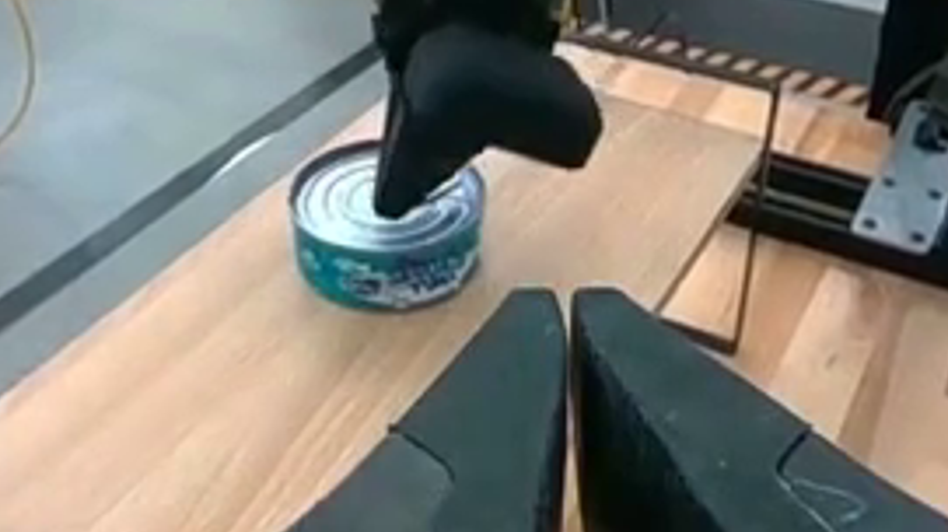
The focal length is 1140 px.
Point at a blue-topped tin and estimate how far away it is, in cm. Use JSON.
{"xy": [390, 229], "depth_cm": 47.3}
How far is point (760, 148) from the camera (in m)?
0.58
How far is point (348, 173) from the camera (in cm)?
51.1
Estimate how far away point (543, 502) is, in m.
0.07
